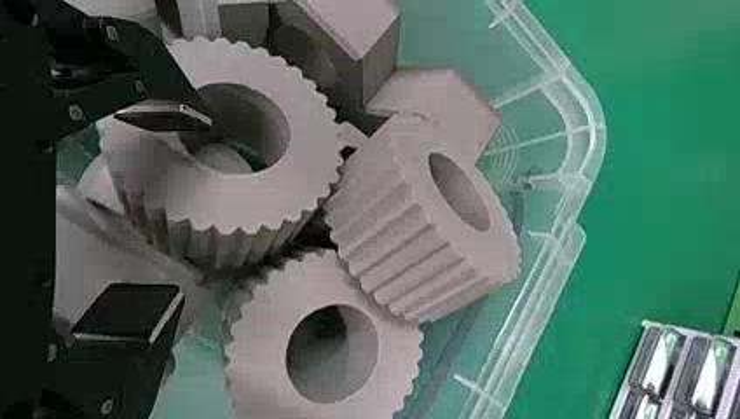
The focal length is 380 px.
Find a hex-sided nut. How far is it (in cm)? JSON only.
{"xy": [335, 37], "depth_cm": 21.6}
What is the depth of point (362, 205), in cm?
17.6
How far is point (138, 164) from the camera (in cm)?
14.9
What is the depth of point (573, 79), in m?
0.221
